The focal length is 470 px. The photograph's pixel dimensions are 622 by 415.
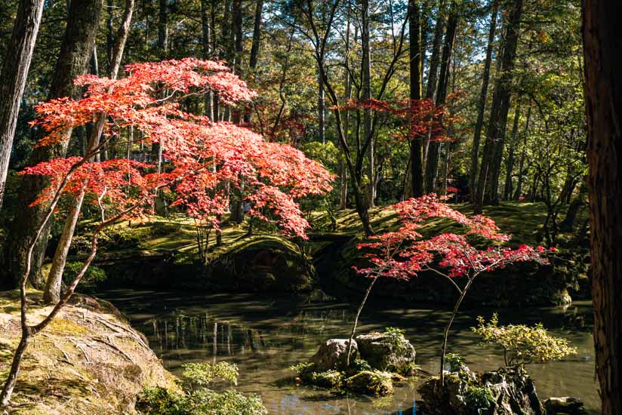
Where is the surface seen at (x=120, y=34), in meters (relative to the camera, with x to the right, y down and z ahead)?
(-3.10, -2.82, 7.58)

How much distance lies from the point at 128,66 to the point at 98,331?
13.3 feet

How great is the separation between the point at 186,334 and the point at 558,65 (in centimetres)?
1466

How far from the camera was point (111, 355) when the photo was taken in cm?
679

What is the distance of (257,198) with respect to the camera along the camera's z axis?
314 inches

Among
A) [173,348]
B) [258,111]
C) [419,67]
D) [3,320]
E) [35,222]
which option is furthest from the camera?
[258,111]

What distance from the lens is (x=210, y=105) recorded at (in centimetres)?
1803

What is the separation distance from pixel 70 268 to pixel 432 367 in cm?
926

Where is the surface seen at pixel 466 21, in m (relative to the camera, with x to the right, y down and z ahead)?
(5.65, -6.78, 16.98)

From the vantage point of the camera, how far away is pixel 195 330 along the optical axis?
1150 centimetres

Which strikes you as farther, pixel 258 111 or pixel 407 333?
pixel 258 111

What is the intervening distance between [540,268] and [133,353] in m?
12.3

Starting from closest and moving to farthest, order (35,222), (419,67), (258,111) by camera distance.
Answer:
(35,222) < (419,67) < (258,111)

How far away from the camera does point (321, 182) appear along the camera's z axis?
332 inches

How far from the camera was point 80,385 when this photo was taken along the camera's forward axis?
562 centimetres

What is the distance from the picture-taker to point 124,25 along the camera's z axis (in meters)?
7.57

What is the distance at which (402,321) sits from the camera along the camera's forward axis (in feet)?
41.2

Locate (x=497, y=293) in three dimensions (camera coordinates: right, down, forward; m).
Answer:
(5.61, 2.61, 14.05)

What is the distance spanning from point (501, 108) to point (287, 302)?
11.5m

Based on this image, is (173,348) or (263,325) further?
(263,325)

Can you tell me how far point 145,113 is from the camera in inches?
208

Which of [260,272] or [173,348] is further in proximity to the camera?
[260,272]

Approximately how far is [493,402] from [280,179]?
4472 millimetres
